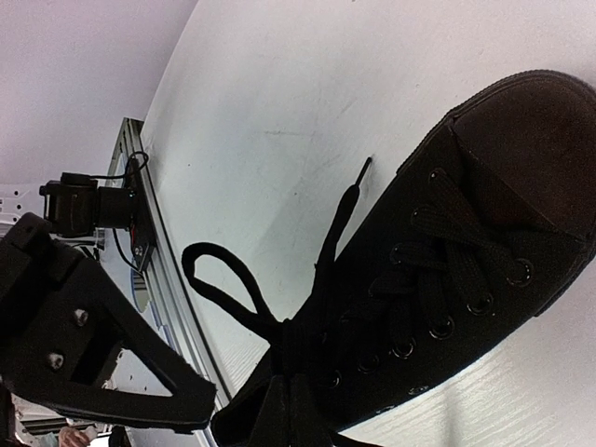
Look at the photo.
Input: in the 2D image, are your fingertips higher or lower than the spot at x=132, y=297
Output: Lower
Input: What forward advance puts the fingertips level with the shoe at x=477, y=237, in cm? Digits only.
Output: 2.0
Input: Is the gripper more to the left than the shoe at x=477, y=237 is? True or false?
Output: True
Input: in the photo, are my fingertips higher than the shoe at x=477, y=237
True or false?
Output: False
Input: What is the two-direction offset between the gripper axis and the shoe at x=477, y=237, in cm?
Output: 5.9 right, 4.2 up
